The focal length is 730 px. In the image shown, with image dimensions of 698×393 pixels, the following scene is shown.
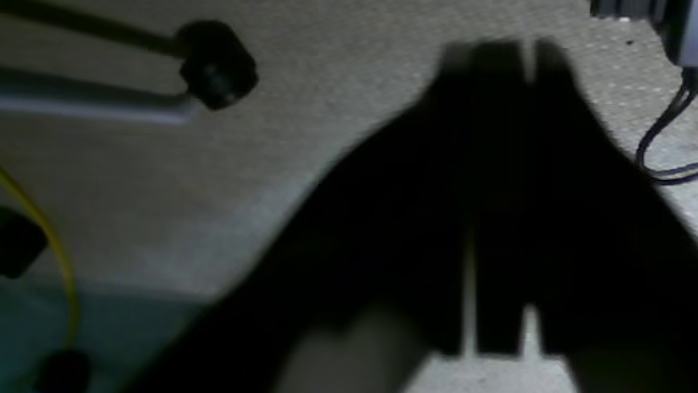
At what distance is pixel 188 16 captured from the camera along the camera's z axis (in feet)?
2.48

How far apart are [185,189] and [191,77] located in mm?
208

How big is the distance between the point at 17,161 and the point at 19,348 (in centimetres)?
37.1

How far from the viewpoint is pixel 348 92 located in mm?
763

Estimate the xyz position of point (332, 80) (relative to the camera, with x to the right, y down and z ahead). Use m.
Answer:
(-0.013, -0.119, 0.759)

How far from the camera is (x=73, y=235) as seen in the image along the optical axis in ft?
3.32

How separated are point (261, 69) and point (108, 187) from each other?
281 mm

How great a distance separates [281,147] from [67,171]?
0.908ft

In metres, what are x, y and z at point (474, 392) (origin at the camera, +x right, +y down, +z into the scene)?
(0.179, 0.274, 1.015)

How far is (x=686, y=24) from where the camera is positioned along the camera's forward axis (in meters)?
0.57

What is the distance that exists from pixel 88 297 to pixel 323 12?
0.58 meters

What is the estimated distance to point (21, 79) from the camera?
0.69 m

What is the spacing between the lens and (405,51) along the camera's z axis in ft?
2.34

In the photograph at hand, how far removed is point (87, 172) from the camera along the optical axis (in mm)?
936

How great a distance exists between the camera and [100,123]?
0.88m

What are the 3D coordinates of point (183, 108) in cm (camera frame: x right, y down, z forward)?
(-14.8, -8.3, 71.7)

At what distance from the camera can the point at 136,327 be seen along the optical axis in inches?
43.49
